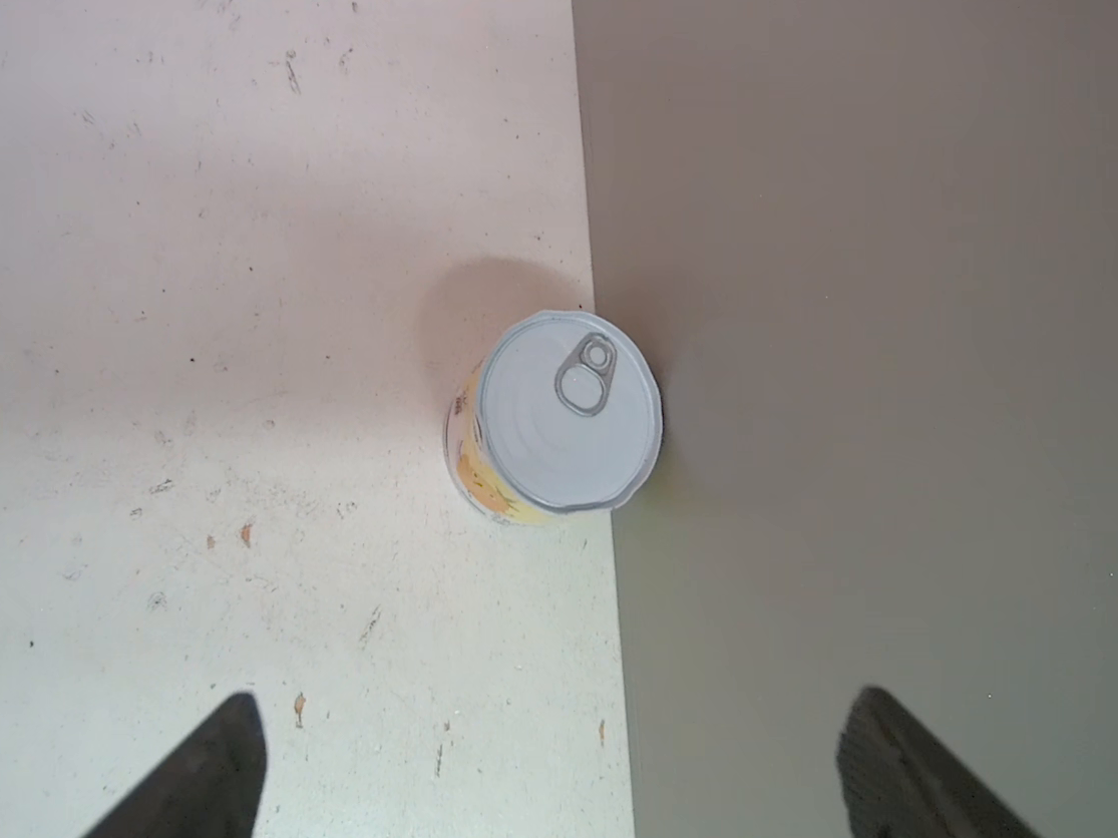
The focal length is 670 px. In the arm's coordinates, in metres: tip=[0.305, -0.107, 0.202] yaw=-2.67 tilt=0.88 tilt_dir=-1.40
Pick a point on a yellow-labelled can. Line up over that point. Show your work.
Yellow-labelled can: pixel (568, 413)
Spot straight below the gripper: (379, 668)
Error right in the image: about 0.055 m
Error up in the image: about 0.084 m
Image right, in the arm's axes = (cos(yaw), sin(yaw)) = (cos(-2.67), sin(-2.67)) = (-0.891, -0.454)
Image up, in the arm's axes = (-sin(yaw), cos(yaw)) = (0.454, -0.891)
Move = error right * image right + error up * image up = 0.055 * (-0.891, -0.454) + 0.084 * (0.454, -0.891) = (-0.011, -0.100) m
Target = tip + move = (0.305, -0.107) + (-0.011, -0.100) = (0.294, -0.207) m
Length of the move = sqrt((-0.011)^2 + (-0.100)^2) = 0.101 m
Already lined up (within 0.02 m)? 0.101 >= 0.02, so no
